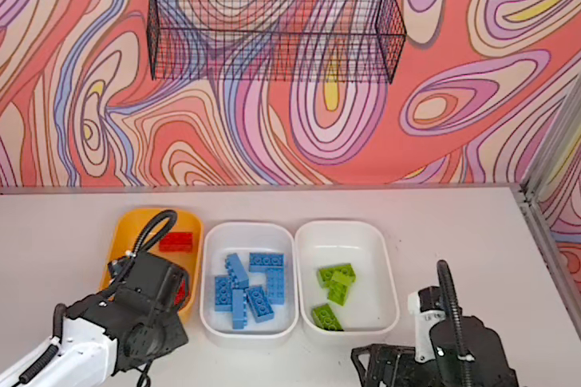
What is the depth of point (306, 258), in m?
1.110
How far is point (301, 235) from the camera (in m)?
1.085
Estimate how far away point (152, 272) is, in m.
0.693
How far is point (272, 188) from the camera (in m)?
1.293
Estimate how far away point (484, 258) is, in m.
1.140
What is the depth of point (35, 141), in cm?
119.6
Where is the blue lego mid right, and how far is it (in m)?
(257, 262), 1.088 m
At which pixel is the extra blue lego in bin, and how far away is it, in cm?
(277, 278), 107.8 cm
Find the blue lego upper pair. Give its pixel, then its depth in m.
(237, 270), 1.078 m
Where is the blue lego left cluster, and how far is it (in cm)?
(223, 287), 105.0 cm
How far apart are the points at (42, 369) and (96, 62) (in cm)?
70.0
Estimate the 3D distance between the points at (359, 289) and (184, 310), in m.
0.328
